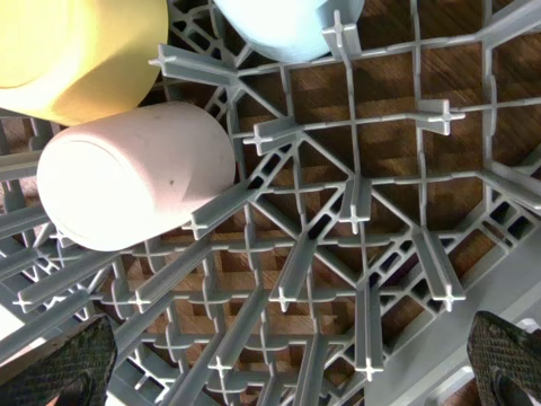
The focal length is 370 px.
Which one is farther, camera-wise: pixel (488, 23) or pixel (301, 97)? Pixel (301, 97)
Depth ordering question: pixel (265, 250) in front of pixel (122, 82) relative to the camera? No
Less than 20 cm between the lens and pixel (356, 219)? Yes
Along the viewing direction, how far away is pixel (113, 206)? 16.1 cm
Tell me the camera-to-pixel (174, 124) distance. 19.5 cm
